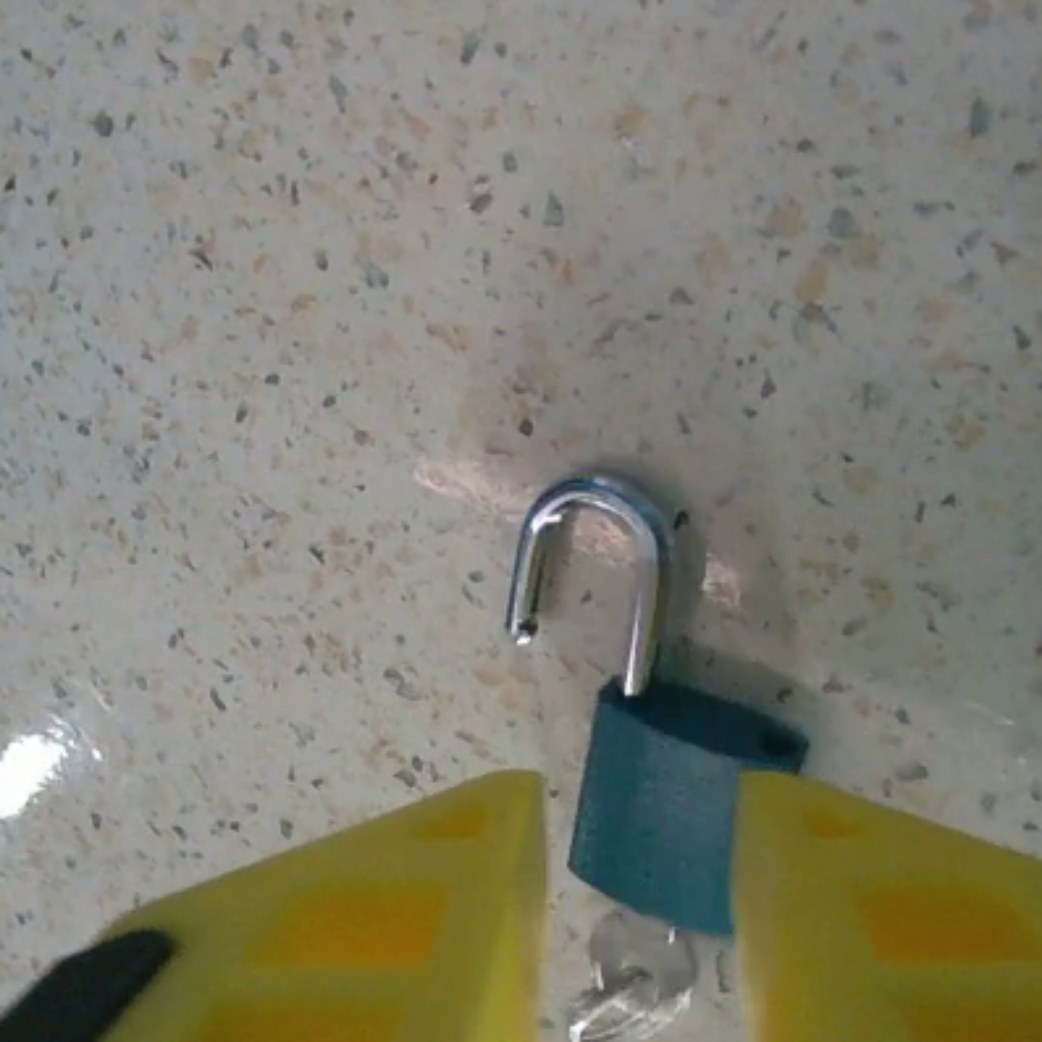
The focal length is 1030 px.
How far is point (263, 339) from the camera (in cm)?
13.9
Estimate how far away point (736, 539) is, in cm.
11.6
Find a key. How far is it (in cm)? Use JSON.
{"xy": [628, 1003], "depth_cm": 13.8}
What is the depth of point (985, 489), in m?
0.103
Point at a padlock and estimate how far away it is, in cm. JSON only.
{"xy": [673, 799], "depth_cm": 11.4}
